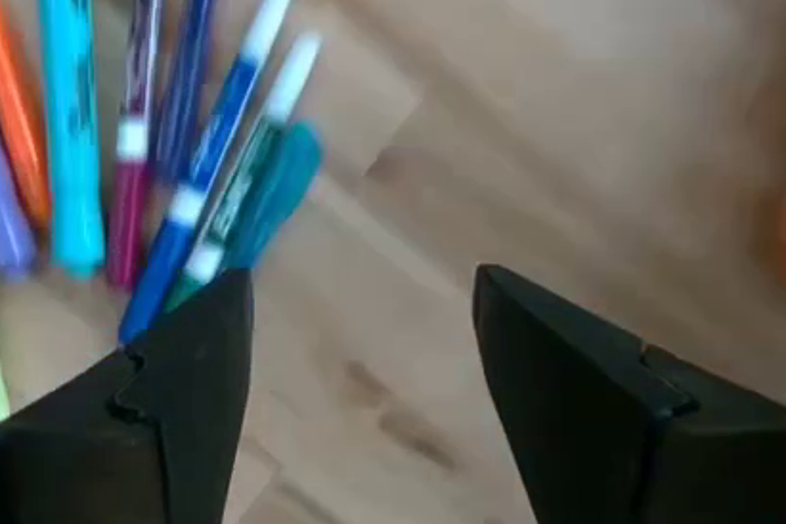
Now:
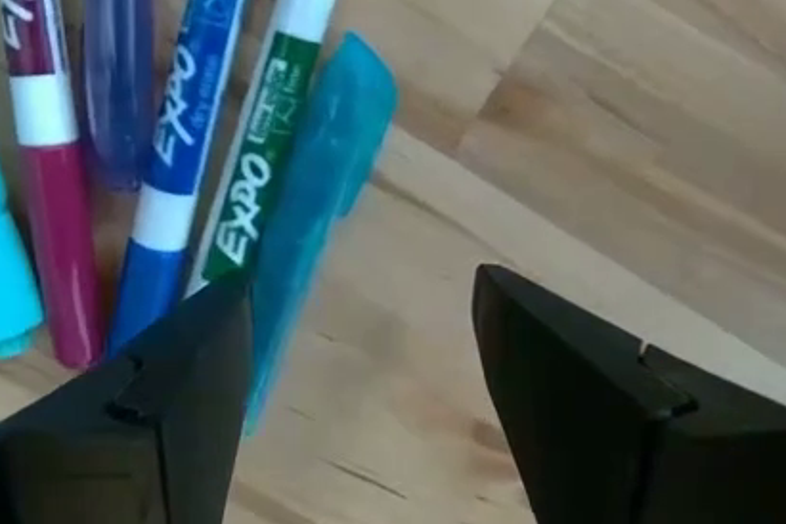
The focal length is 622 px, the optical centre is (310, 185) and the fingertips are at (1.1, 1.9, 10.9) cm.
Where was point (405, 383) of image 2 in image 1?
[313, 334]
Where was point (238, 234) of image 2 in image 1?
[226, 220]
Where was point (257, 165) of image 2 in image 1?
[242, 184]
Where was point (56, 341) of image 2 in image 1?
[109, 270]
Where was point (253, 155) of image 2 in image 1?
[240, 178]
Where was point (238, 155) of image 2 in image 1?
[232, 177]
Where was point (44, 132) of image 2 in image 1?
[131, 152]
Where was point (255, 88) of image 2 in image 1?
[247, 143]
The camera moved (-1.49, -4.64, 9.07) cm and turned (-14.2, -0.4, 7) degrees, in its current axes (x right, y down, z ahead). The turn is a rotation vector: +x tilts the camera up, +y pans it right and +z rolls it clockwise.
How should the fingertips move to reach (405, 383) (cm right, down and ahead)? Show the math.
In image 1: (313, 334)
Lens distortion: small
Corrected for the turn = (313, 334) rotated by (14.2, 0.4, -7) degrees = (326, 176)
Disparity in y = 176 - 383 = -207 px
Pixels from centre = 176 - 185 = -9 px
Depth = (focal length · move down - pixels from centre · move ahead) / disparity = (622 · (-4.64) - (-9) · 9.07) / (-207) = (-2886.08 - (-81.63)) / (-207) = -2804.45 / (-207) = 13.5 cm
Right of the camera = (x - centre x) · depth / focal length = (405 - 310) · 13.5 / 622 = 2.1 cm
Down from the camera = (y - centre y) · depth / focal length = (383 - 185) · 13.5 / 622 = 4.3 cm
From the fingertips = (right, down, depth) - fingertips = (2.1, 4.3, 13.5) - (1.1, 1.9, 10.9) = (1.0, 2.4, 2.6) cm
Would the fingertips close on that exact spot? no
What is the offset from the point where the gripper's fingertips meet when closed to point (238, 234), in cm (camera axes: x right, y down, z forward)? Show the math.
In image 1: (226, 220)
Lens distortion: small
Corrected for the turn = (226, 220) rotated by (14.2, 0.4, -7) degrees = (225, 75)
Disparity in y = 75 - 234 = -159 px
Pixels from centre = 75 - 185 = -110 px
Depth = (focal length · move down - pixels from centre · move ahead) / disparity = (622 · (-4.64) - (-110) · 9.07) / (-159) = (-2886.08 - (-997.7)) / (-159) = -1888.38 / (-159) = 11.9 cm
Right of the camera = (x - centre x) · depth / focal length = (238 - 310) · 11.9 / 622 = -1.4 cm
Down from the camera = (y - centre y) · depth / focal length = (234 - 185) · 11.9 / 622 = 0.9 cm
From the fingertips = (right, down, depth) - fingertips = (-1.4, 0.9, 11.9) - (1.1, 1.9, 10.9) = (-2.5, -1.0, 1.0) cm
Would the fingertips close on that exact spot? maybe
